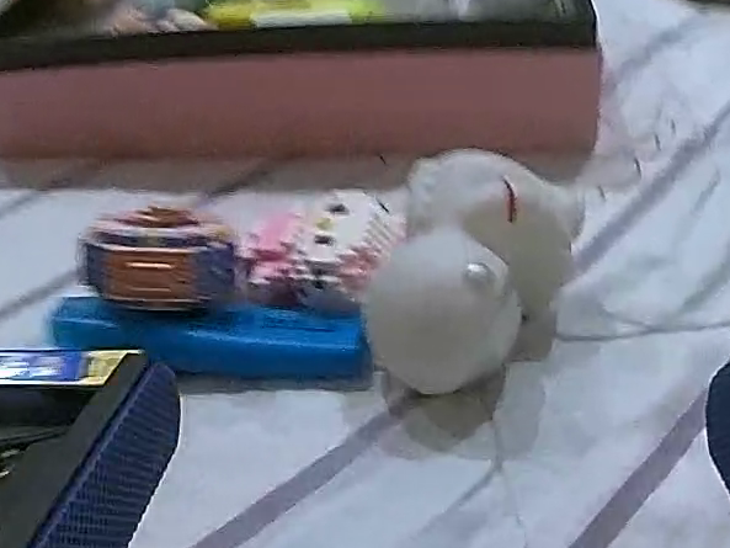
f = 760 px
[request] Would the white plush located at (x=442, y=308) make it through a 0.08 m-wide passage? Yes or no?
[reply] yes
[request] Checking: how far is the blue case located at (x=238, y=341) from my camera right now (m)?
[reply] About 0.208 m from the camera.
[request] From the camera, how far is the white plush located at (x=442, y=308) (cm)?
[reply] It's roughly 18.8 cm from the lens.
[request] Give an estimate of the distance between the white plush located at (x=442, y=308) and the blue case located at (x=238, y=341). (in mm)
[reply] Straight line: 63 mm.
